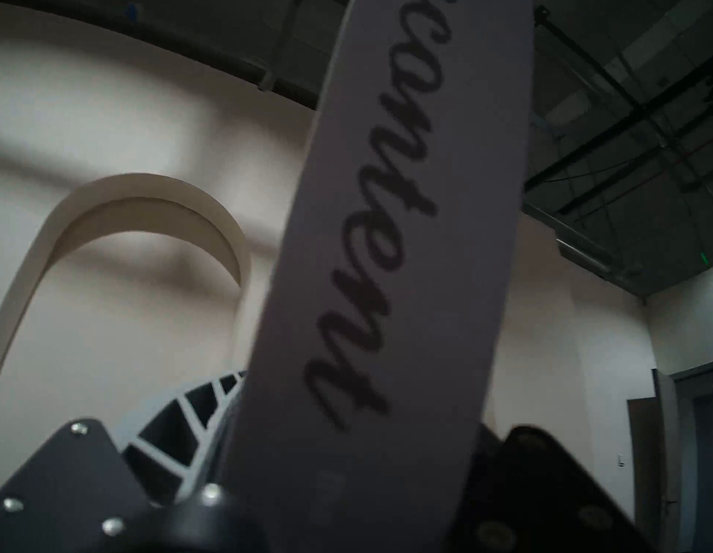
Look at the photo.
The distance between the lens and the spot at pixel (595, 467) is 230.1 centimeters.
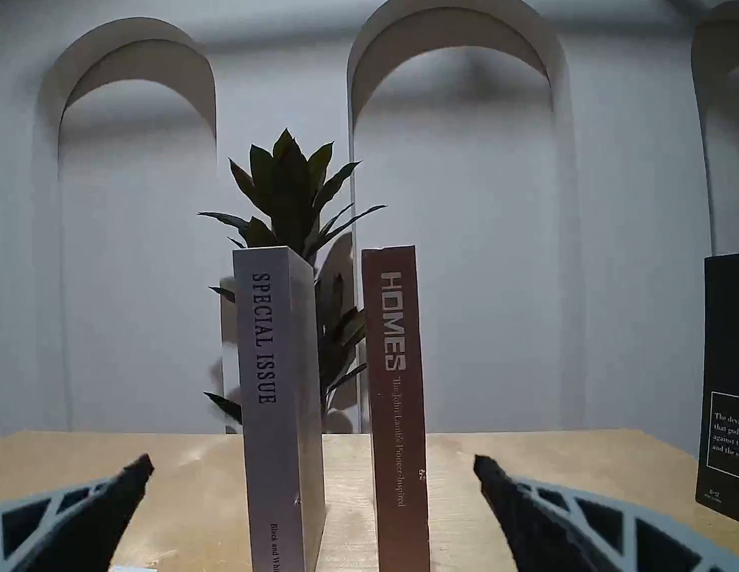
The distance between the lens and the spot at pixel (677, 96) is 176.7 centimeters.
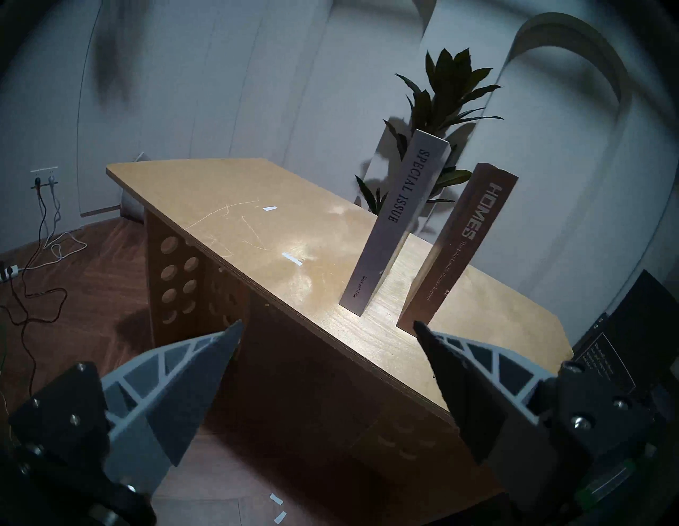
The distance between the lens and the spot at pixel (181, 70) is 141.0 centimeters.
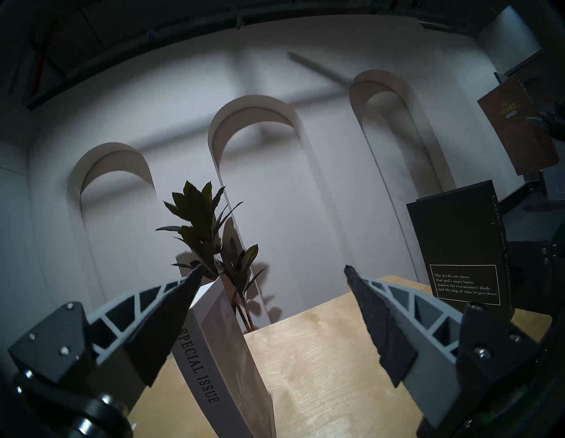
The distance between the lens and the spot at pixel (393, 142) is 204.2 centimeters.
